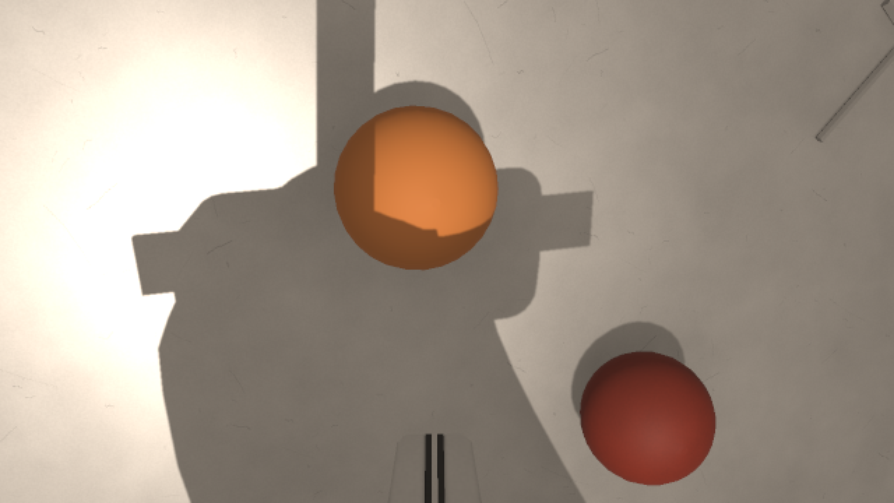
In this image, how far are the gripper's fingertips from the hex key (inches)? Number only. Answer: 11.0
What's the camera's distance to the ball near (x=647, y=418) (inches)? Number only. Answer: 9.9
Which is closest to the gripper fingers — the surface at (x=208, y=305) or the ball near (x=415, y=187)? Answer: ball near (x=415, y=187)
Compute the lateral displacement of the ball near (x=647, y=418) from the center of the fingertips. (Unit: inches) Answer: 3.2 right
right of the claw: the surface at (x=815, y=175)? (Y/N) Answer: Y
